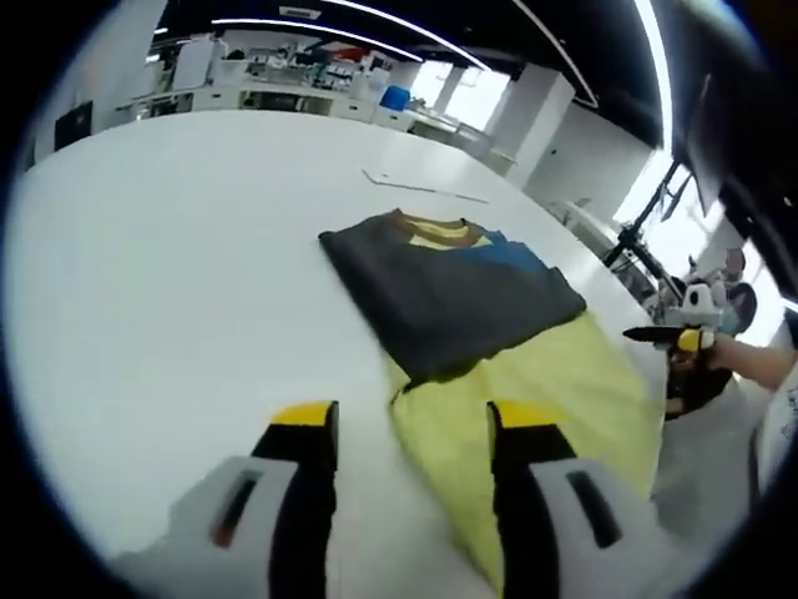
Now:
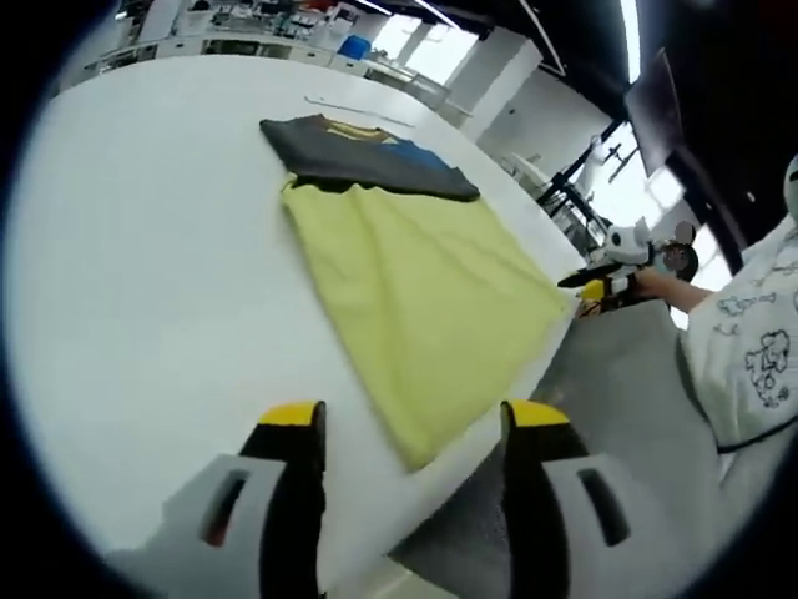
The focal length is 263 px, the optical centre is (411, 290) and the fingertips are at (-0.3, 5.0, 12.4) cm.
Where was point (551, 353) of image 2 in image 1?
[653, 476]
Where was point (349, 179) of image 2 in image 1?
[473, 355]
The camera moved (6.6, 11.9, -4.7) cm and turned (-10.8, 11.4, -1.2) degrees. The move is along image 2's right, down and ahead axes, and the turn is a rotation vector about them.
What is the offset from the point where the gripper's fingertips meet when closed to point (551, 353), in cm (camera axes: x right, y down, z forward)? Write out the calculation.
In image 1: (653, 476)
Lens distortion: too large to triangulate
Depth by eye ≈ 27.3 cm
Right of the camera ≈ 16.6 cm
Down from the camera ≈ 7.4 cm
Offset = (right, down, depth) − fingertips = (16.6, 7.4, 27.3) − (-0.3, 5.0, 12.4) = (16.9, 2.4, 14.9) cm
Would the fingertips close on that exact spot? no
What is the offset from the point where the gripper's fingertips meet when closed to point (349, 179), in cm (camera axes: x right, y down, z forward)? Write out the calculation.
In image 1: (473, 355)
Lens distortion: too large to triangulate
Depth by eye ≈ 24.6 cm
Right of the camera ≈ -6.3 cm
Down from the camera ≈ -11.4 cm
Offset = (right, down, depth) − fingertips = (-6.3, -11.4, 24.6) − (-0.3, 5.0, 12.4) = (-6.0, -16.4, 12.2) cm
Would the fingertips close on that exact spot? no
